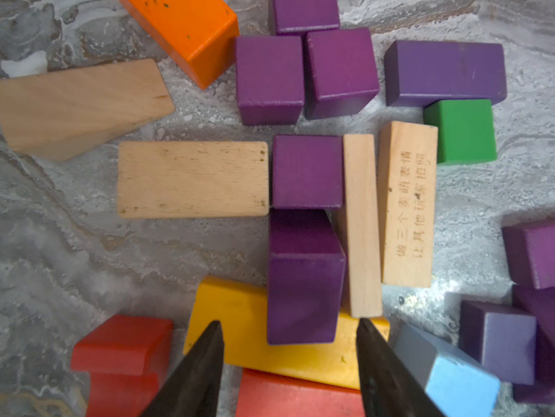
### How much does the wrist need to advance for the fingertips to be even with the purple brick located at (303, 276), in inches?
0.5

